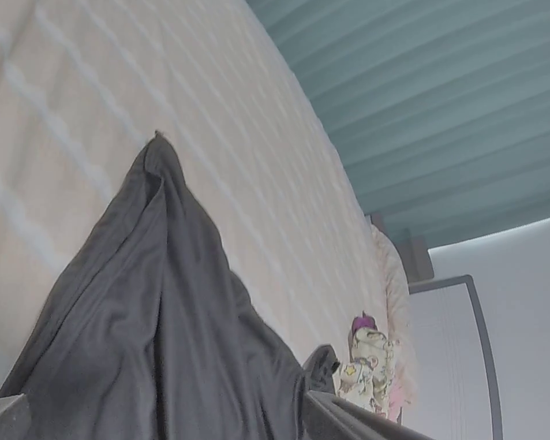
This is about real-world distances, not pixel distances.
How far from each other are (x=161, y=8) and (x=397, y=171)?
5.111ft

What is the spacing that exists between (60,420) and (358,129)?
5.554 feet

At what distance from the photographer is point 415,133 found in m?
1.570

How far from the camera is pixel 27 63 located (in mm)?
171

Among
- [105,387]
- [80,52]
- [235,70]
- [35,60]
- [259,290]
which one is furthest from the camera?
[235,70]

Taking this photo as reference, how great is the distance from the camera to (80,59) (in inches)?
8.92

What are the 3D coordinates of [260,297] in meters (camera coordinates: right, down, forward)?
(-0.016, 0.098, 0.382)

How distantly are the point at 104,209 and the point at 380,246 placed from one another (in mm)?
1439

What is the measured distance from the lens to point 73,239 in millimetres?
172

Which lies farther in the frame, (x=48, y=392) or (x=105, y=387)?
(x=105, y=387)

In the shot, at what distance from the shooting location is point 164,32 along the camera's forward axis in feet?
1.270

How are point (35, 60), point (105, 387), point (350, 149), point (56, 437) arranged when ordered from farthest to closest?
point (350, 149) > point (35, 60) > point (105, 387) > point (56, 437)

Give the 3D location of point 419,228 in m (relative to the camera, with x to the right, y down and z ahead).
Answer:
(0.924, 0.041, 1.947)

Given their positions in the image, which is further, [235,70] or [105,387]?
[235,70]

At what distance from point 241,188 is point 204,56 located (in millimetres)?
249

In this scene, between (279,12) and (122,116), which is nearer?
(122,116)

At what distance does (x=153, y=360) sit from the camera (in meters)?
0.199

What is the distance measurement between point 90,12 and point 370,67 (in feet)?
4.641

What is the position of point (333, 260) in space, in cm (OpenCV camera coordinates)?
(14.2, 9.5, 74.5)

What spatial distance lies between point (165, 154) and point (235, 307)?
0.167 m

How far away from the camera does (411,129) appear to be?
1563 mm

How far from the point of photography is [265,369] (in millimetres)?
336

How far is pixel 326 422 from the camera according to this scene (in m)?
0.080
